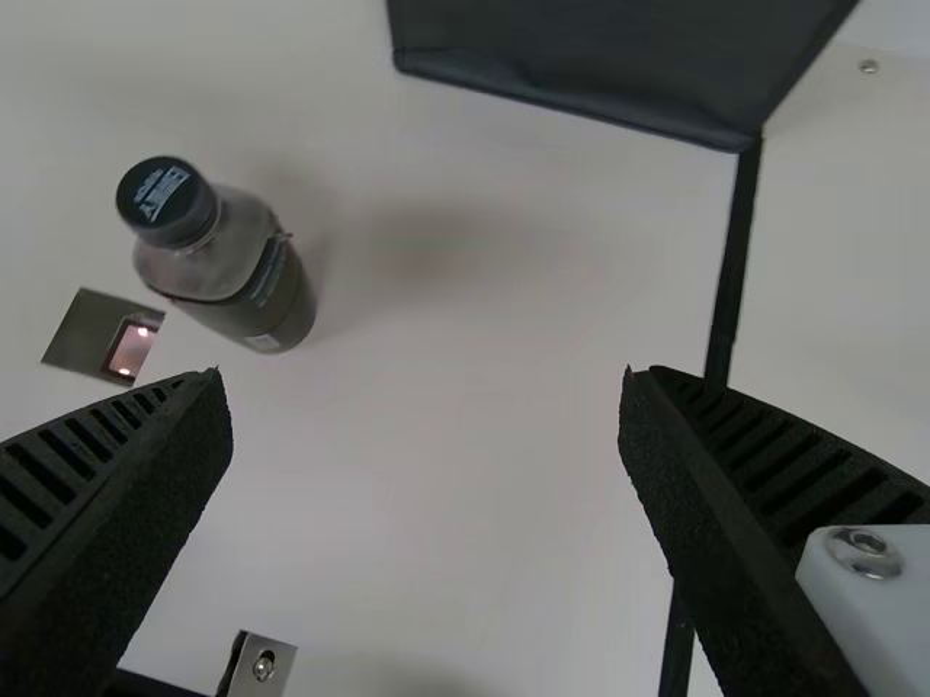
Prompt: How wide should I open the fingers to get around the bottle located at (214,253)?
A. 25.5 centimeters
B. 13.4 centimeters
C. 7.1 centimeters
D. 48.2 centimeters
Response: C

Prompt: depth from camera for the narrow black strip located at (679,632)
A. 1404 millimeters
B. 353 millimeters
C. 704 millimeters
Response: B

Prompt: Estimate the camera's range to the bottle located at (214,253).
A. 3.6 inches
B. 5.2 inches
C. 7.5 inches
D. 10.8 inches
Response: D

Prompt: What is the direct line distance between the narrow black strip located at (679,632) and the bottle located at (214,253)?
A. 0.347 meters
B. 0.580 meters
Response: A

